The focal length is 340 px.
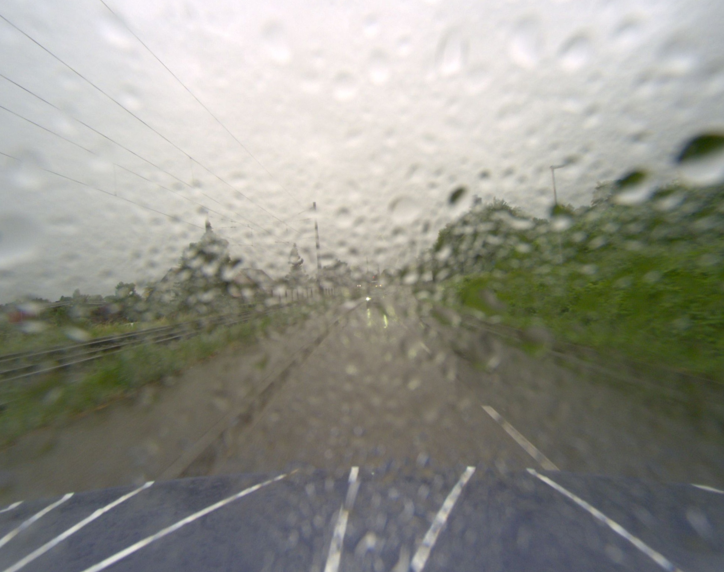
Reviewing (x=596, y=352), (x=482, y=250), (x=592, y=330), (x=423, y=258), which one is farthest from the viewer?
(x=423, y=258)

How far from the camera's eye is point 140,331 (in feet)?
58.6

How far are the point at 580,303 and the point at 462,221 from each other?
49.3m

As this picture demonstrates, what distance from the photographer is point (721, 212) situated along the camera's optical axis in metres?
11.5

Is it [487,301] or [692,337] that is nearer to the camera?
[692,337]

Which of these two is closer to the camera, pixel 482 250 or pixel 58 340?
pixel 58 340

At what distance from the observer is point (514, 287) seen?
15346mm

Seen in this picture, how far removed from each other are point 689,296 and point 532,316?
5260 millimetres

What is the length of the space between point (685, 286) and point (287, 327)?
12269 mm

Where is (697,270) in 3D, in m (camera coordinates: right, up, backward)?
(6.83, 0.31, -7.14)

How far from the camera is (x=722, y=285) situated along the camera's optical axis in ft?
19.8

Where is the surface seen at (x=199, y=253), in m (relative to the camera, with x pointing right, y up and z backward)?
(-14.81, 2.89, -30.85)

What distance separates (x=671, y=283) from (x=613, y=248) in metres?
10.9

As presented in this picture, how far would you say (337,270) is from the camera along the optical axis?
7979 cm

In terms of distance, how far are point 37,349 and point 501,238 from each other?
48.3 metres

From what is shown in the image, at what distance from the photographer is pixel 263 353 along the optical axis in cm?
873

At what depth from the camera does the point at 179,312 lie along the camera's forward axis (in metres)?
40.3

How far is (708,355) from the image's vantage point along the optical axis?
17.5 feet

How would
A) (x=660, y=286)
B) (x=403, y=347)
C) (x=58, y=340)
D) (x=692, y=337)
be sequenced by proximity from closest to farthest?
(x=692, y=337) < (x=660, y=286) < (x=403, y=347) < (x=58, y=340)

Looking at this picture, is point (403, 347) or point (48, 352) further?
point (48, 352)

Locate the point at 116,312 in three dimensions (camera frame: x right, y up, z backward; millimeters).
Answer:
(-28972, -3133, -39658)

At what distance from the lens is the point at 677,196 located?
1369 centimetres

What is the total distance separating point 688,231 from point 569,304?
22.1 feet
